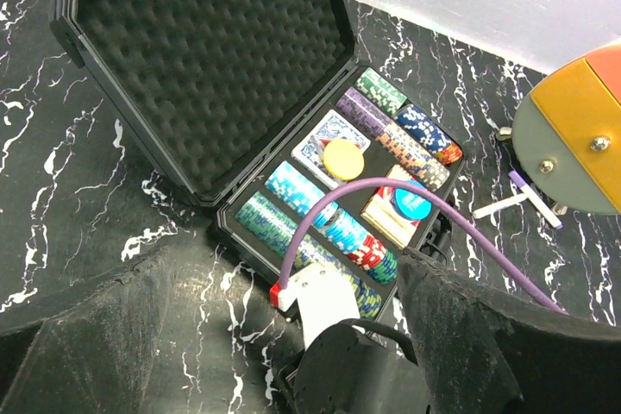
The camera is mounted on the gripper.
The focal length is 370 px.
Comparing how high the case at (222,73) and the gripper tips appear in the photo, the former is higher.
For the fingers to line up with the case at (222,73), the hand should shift 3 inches to the left.
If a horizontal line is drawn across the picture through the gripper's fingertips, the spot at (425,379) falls below it.
